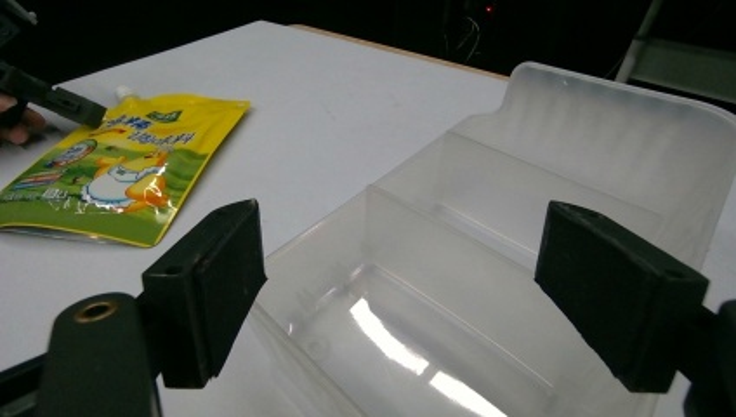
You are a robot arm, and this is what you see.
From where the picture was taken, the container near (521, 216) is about 24.0 cm away.
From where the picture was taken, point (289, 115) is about 38.8 cm away.
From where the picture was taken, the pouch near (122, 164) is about 29.6 cm away.
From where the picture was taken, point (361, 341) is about 19.9 cm away.
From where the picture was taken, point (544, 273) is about 9.7 cm away.
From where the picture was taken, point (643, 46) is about 135.1 cm away.
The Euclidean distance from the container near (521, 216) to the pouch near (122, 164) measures 30.2 cm.
